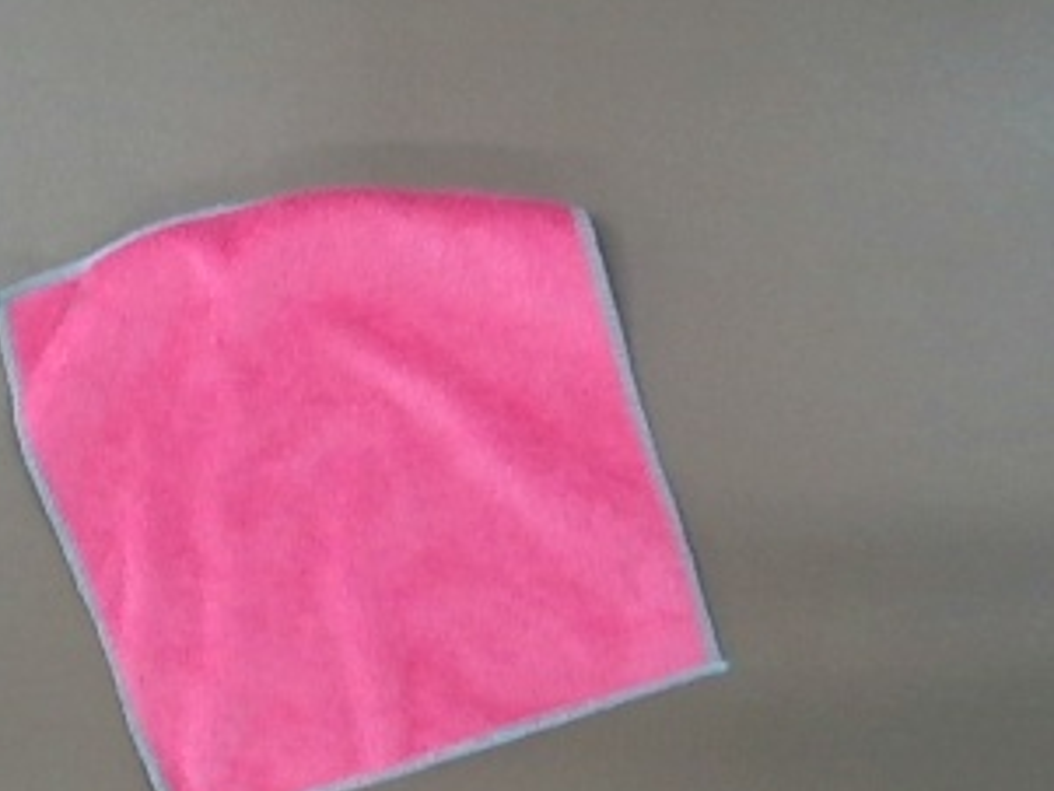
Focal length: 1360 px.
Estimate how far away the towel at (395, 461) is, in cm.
53.1
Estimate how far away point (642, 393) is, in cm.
52.7
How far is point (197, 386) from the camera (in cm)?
52.9
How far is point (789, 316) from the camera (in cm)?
52.3
